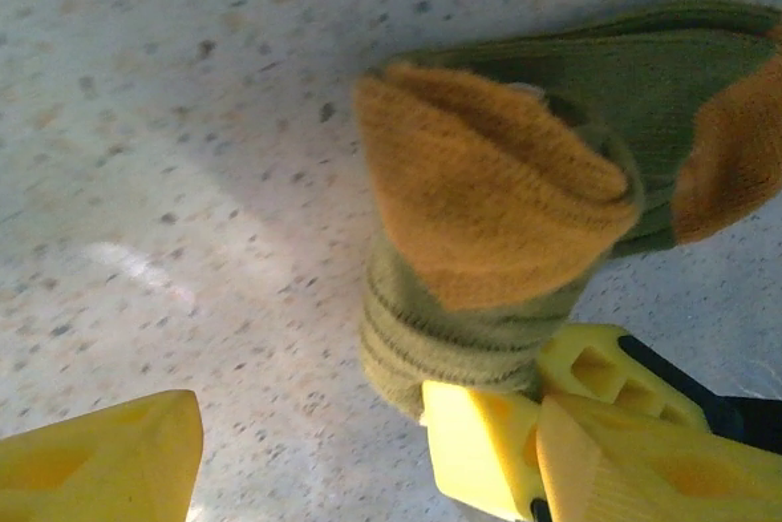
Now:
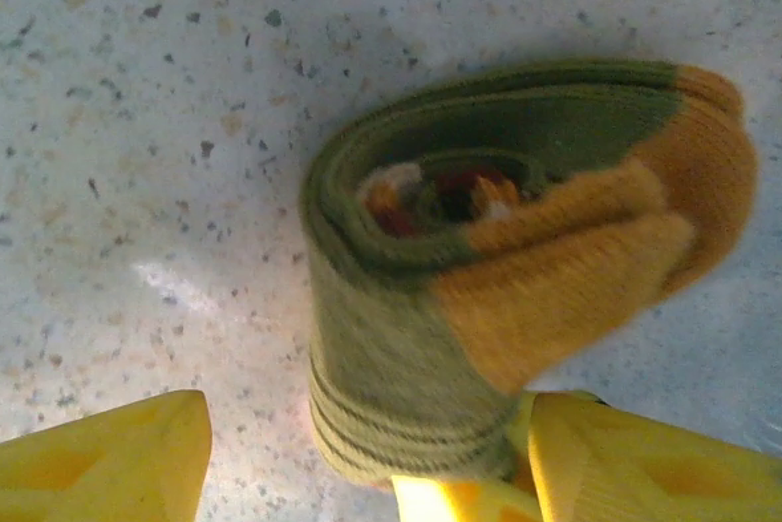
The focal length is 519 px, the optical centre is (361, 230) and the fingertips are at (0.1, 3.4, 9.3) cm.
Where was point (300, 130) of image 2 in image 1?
[302, 34]
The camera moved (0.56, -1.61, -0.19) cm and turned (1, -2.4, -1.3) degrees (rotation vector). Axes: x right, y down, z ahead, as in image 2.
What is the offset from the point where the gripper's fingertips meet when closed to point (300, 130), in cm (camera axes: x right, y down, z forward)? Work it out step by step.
In image 1: (302, 34)
Lens distortion: small
With the camera's turn undone = (302, 34) rotated by (-1, 2.4, 1.3) degrees = (329, 44)
Shift in y = 44 − 130 = -86 px
Pixels from centre = 44 − 230 = -186 px
Depth = (focal length × move down − pixels from centre × move ahead) ÷ shift = (519 × (-1.61) − (-186) × (-0.19)) ÷ (-86) = (-835.59 − 35.34) ÷ (-86) = -870.93 ÷ (-86) = 10.1 cm
Right of the camera = (x − centre x) × depth ÷ focal length = (300 − 361) × 10.1 ÷ 519 = -1.2 cm
Down from the camera = (y − centre y) × depth ÷ focal length = (130 − 230) × 10.1 ÷ 519 = -1.9 cm
From the fingertips = (right, down, depth) − fingertips = (-1.2, -1.9, 10.1) − (0.1, 3.4, 9.3) = (-1.3, -5.3, 0.8) cm
Is that point where the fingertips would close? no
